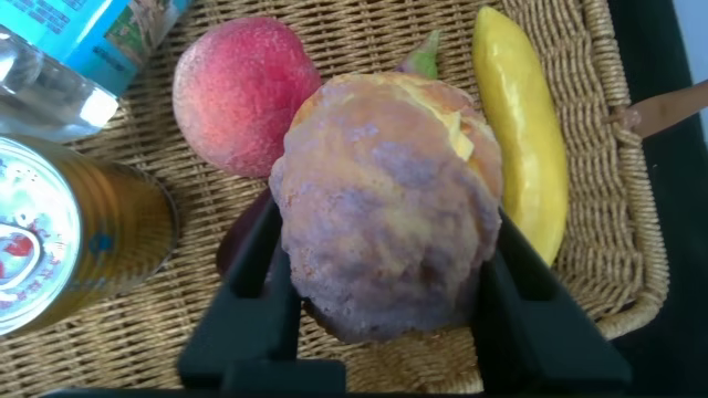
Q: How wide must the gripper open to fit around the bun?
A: around 6.5 centimeters
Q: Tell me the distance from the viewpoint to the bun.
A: around 8.5 centimeters
